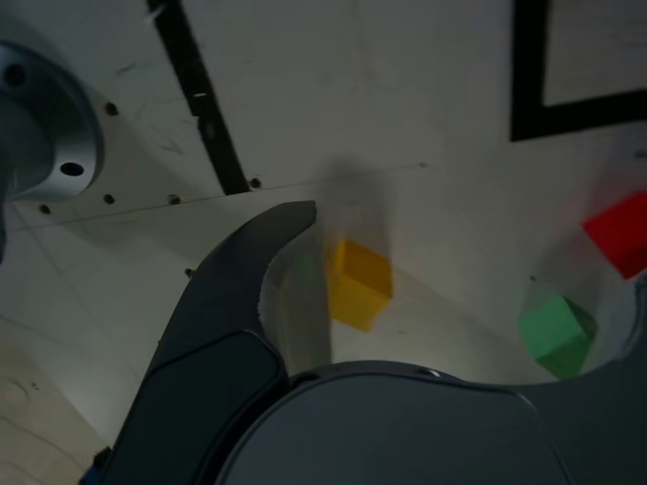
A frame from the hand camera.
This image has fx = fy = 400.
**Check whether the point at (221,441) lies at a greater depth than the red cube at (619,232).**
No.

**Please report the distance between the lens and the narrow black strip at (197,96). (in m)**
Approximately 0.244 meters.

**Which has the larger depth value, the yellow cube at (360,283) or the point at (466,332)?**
The point at (466,332).

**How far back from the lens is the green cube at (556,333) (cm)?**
Approximately 27.8 centimeters.

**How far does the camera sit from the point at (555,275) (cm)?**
Approximately 28.5 centimeters.

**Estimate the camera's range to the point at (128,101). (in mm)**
Approximately 250 millimeters.

